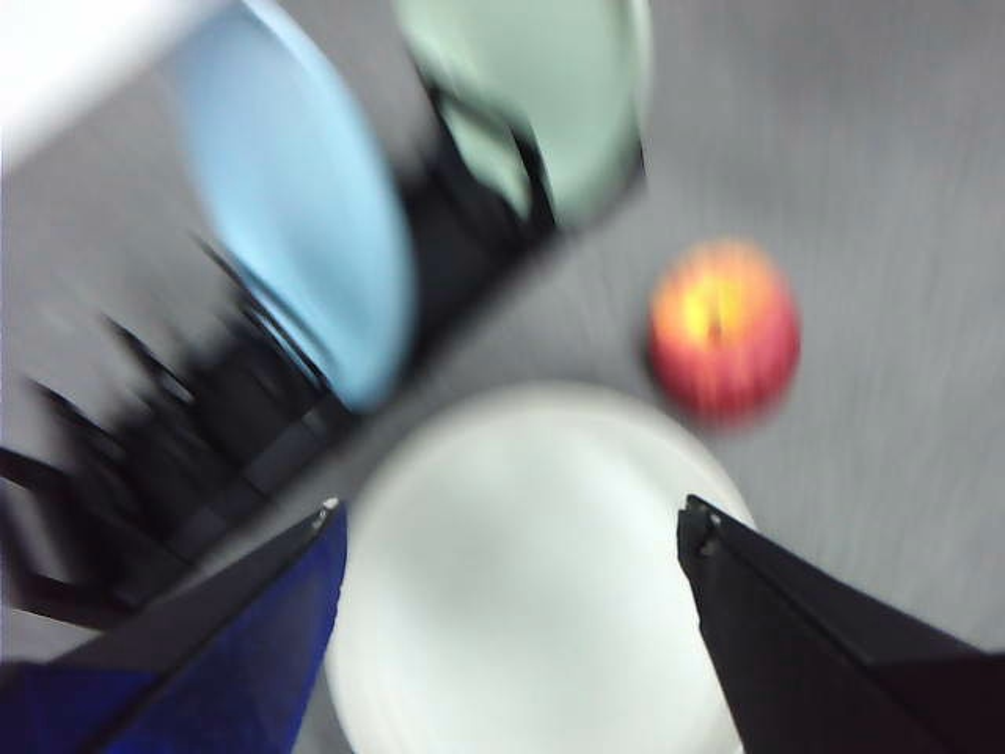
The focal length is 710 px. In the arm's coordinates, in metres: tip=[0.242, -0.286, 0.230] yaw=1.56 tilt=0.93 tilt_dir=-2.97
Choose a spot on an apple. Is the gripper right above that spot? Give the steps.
Apple: pixel (724, 330)
Going straight down, the gripper lands at: (648, 710)
Error right in the picture ≈ 0.058 m
Error up in the picture ≈ 0.159 m
Picture right, in the arm's axes = (cos(yaw), sin(yaw)) = (cos(1.56), sin(1.56)) = (0.011, 1.000)
Picture up, in the arm's axes = (-sin(yaw), cos(yaw)) = (-1.000, 0.011)
Move = error right · picture right + error up · picture up = 0.058 · (0.011, 1.000) + 0.159 · (-1.000, 0.011) = (-0.158, 0.060) m
New position = tip + move = (0.242, -0.286) + (-0.158, 0.060) = (0.084, -0.226) m
Length of the move = √((-0.158)² + 0.060²) = 0.169 m
Lined up (within 0.02 m)? 0.169 ≥ 0.02, so no
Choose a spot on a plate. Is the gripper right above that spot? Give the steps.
Plate: pixel (534, 581)
Going straight down, the gripper lands at: (648, 710)
Error right in the picture ≈ -0.047 m
Error up in the picture ≈ 0.057 m
Picture right, in the arm's axes = (cos(yaw), sin(yaw)) = (cos(1.56), sin(1.56)) = (0.011, 1.000)
Picture up, in the arm's axes = (-sin(yaw), cos(yaw)) = (-1.000, 0.011)
Move = error right · picture right + error up · picture up = -0.047 · (0.011, 1.000) + 0.057 · (-1.000, 0.011) = (-0.058, -0.046) m
New position = tip + move = (0.242, -0.286) + (-0.058, -0.046) = (0.184, -0.332) m
Length of the move = √((-0.058)² + (-0.046)²) = 0.074 m
Lined up (within 0.02 m)? 0.074 ≥ 0.02, so no
